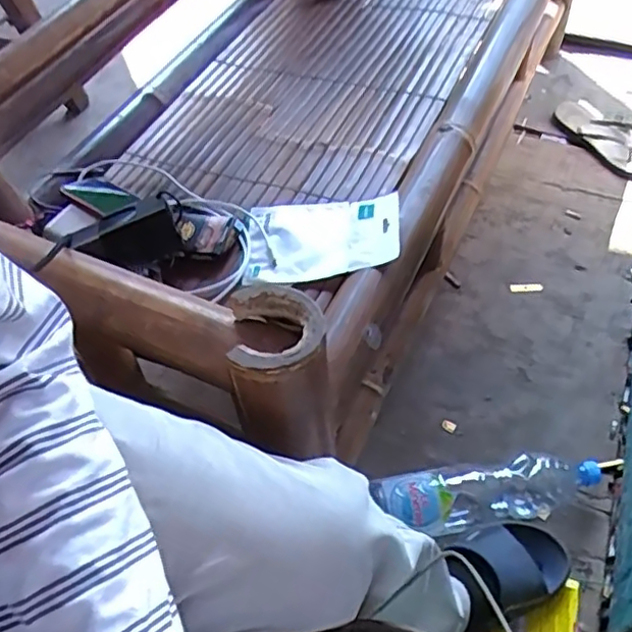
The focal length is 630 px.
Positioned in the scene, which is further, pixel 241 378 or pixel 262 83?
pixel 262 83

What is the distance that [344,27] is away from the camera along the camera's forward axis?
114.9cm

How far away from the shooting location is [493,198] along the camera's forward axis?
129.6 centimetres

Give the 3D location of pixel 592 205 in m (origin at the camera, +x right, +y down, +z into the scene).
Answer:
(0.561, -0.224, 1.278)

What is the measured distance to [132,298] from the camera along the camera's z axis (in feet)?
1.73

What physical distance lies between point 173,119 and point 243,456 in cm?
72.9

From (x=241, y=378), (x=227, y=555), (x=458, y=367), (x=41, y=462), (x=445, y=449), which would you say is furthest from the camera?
(x=458, y=367)

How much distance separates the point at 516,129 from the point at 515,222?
0.32 m

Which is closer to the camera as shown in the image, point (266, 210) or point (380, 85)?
point (266, 210)

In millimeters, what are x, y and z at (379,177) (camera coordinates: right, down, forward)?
(87, -189, 864)

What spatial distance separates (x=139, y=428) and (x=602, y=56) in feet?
5.32

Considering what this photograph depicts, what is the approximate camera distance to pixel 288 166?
2.903 ft

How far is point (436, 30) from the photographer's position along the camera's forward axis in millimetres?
1146

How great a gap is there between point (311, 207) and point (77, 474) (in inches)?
21.69

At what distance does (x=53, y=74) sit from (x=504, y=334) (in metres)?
0.87

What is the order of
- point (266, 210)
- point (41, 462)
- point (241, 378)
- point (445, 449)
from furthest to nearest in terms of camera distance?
point (445, 449)
point (266, 210)
point (241, 378)
point (41, 462)

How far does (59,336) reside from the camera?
1.220 feet

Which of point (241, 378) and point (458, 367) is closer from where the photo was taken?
point (241, 378)

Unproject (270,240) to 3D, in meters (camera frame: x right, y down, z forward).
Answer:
(-0.057, -0.095, 0.787)

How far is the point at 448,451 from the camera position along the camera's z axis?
0.96 metres

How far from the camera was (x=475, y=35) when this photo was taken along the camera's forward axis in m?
1.17

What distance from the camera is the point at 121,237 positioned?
0.80 meters

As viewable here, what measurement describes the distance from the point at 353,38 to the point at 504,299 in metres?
0.54
